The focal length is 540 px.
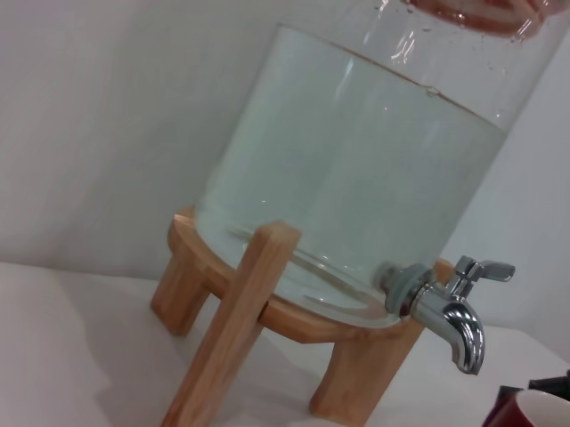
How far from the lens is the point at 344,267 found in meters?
0.29

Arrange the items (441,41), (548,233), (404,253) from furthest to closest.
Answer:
1. (548,233)
2. (404,253)
3. (441,41)

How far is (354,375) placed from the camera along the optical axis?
37.0 centimetres

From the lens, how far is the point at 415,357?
1.874 feet

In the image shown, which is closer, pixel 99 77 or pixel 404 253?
pixel 404 253

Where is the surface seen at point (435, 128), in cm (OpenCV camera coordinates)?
(7.6, -4.3, 26.5)

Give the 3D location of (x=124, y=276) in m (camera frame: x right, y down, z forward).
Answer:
(-0.128, 0.050, 0.452)

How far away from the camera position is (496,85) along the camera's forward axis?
0.27 m

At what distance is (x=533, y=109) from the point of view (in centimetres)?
61.2

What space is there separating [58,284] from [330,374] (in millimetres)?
205

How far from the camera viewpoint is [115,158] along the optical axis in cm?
40.2

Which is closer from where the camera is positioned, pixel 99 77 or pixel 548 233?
pixel 99 77

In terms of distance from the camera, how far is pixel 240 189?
0.993ft

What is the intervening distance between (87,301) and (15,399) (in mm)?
119

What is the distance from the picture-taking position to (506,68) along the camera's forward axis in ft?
0.88

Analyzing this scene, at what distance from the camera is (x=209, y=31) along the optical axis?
0.39m

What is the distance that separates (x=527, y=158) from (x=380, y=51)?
0.46m

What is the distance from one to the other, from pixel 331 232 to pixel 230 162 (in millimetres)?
71

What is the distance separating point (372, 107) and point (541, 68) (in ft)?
0.34

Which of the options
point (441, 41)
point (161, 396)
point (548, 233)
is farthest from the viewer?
point (548, 233)

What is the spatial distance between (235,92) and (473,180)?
0.21 meters

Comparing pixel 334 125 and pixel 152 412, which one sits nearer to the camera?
pixel 334 125

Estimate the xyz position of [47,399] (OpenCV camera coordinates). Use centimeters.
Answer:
(-12.2, 9.7, 28.9)
